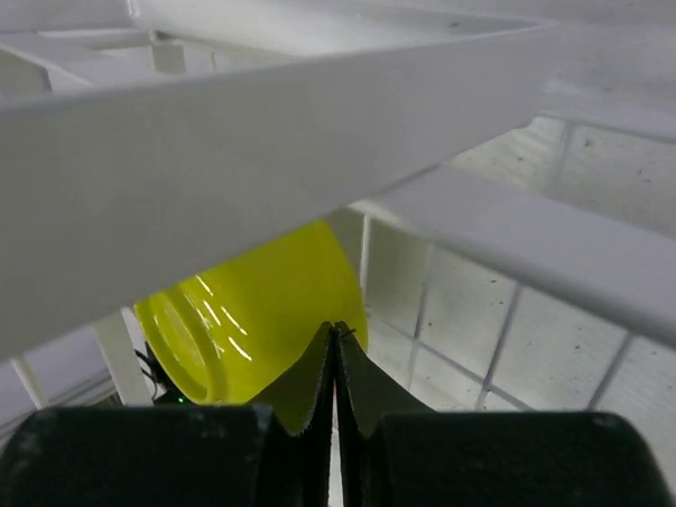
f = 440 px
How far off is the point at (350, 227) from whoever took this picture, in cm? It's roughly 22.0cm from the lens.
What's the distance from my viewpoint to the point at (646, 55), in cm? I'd estimate 11.2cm.
How far back is the point at (90, 362) relative to the point at (642, 127), as seen by the camera, in cm? Depth difference is 67.4cm.
I want to know how far the point at (549, 384) is from the camera. Measure in cm. I'd say 17.0cm.
Along the viewing direction, how far away is the point at (570, 387), in cm? I'd say 16.5cm.
What's the straight distance from the point at (549, 384) over to the point at (646, 55), in cm? It comes to 11.7cm.
How far away does the point at (350, 313) sit from the point where this was shot, in cm? 16.0cm, roughly.
I need the actual distance from the point at (642, 127) to the point at (350, 313), not the on-screen one. Measure in cm. approx 10.5cm
